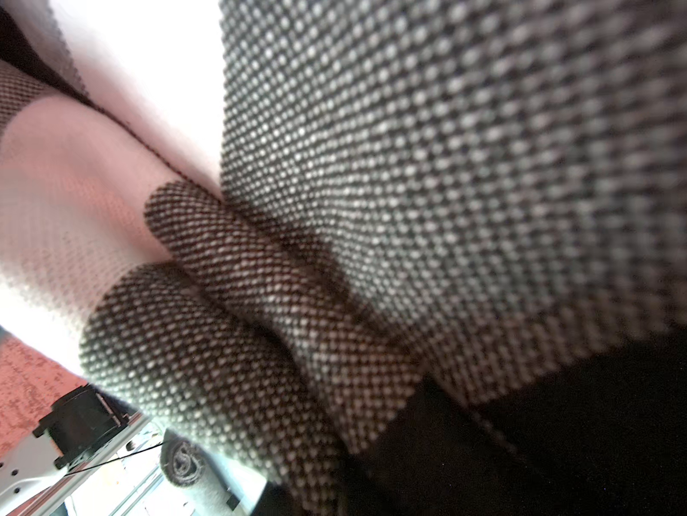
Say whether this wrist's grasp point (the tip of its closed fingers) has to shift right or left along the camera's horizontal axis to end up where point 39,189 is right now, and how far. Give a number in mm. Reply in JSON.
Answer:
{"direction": "left", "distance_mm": 71}

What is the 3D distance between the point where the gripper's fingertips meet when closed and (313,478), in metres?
0.035

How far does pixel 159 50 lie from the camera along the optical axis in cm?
6.2

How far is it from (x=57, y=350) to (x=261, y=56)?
80 mm

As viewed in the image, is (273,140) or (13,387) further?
(13,387)

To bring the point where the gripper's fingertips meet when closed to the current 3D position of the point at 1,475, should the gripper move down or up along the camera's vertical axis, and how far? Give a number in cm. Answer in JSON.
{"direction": "down", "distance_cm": 18.9}

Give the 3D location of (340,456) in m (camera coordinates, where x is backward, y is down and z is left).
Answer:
(-0.064, 0.040, 0.001)

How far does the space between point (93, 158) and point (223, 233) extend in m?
0.047

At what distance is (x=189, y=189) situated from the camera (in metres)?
0.076

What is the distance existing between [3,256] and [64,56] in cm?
6.4

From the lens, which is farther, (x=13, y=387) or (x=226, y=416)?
(x=13, y=387)

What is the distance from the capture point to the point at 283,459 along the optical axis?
61 millimetres

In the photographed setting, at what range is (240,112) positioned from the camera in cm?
6.0

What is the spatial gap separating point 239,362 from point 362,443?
3.1 centimetres

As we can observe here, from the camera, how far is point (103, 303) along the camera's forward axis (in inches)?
2.51

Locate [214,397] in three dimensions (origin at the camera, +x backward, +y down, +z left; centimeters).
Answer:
(-6.2, 2.9, 2.9)

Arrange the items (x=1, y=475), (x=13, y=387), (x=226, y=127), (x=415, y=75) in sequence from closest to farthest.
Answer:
(x=415, y=75)
(x=226, y=127)
(x=1, y=475)
(x=13, y=387)

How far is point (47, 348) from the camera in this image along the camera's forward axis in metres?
0.066

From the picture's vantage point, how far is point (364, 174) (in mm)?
51

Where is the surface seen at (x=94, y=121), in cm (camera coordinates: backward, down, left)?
(-8.2, -4.0, 7.8)

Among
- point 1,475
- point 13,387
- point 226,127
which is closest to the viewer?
point 226,127

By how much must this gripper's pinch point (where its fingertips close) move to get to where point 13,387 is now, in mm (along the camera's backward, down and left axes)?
(-452, 207, 694)

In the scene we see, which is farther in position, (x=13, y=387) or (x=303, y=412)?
(x=13, y=387)

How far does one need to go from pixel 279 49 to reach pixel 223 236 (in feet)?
0.133

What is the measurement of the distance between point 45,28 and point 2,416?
85.3cm

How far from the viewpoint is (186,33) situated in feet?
0.183

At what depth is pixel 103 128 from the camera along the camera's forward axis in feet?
0.266
